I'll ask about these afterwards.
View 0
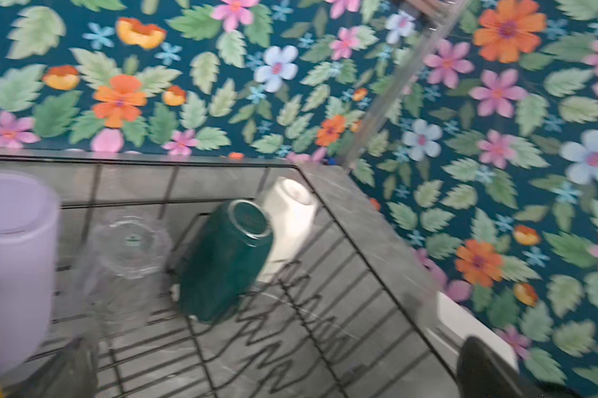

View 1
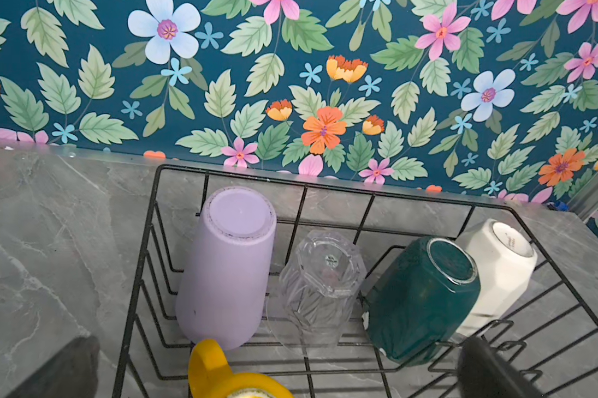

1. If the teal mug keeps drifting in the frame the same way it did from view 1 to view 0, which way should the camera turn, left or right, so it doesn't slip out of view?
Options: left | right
left
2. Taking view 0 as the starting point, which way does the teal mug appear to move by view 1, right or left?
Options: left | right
right
